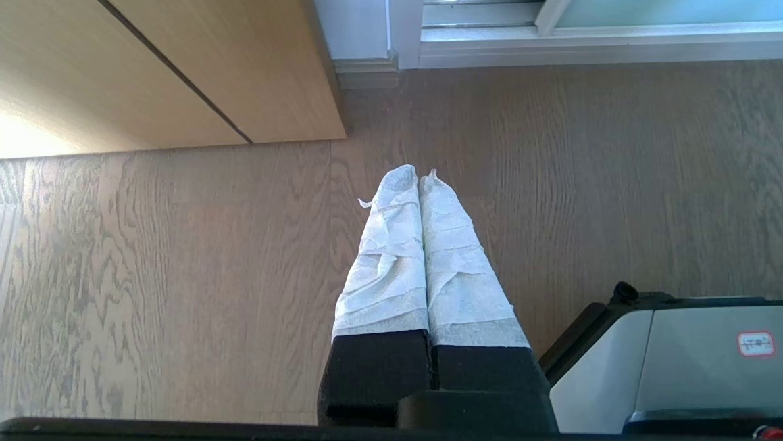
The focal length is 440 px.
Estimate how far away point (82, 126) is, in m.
0.624
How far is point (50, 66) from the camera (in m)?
0.460
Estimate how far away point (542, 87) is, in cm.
77.2
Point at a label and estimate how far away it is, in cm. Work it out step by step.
Position in the image: (753, 341)
Opposite edges: (738, 343), (773, 343)
Size in the image = 773 − 738 = 35 px
Real size ≈ 3.4 cm
Distance = focal length × real size / size in the image = 440 × 3.4 / 35 = 42.7 cm
